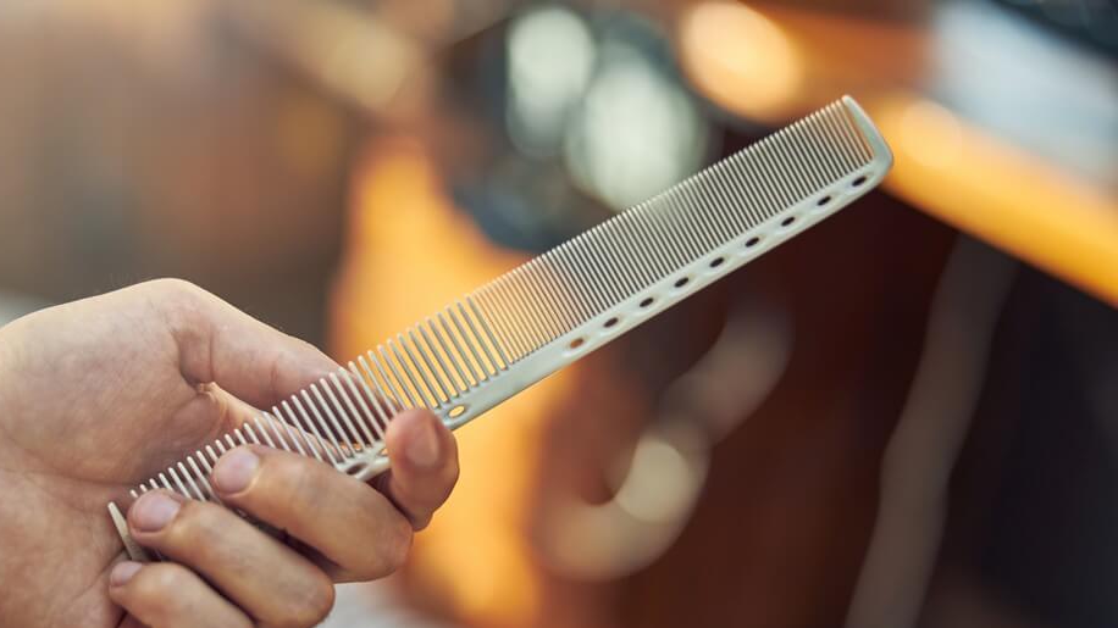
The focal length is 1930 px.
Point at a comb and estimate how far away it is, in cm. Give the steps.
Pixel: (564, 303)
Edge pixels: (121, 533), (884, 140)
Size in pixels = √((884 - 121)² + (533 - 140)²) = 858 px
True size ≈ 18.0 cm
Depth = focal length × true size / size in pixels = 1930 × 18.0 / 858 = 40.5 cm
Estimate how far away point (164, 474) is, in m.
0.404
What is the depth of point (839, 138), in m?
0.414
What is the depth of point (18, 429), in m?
0.402
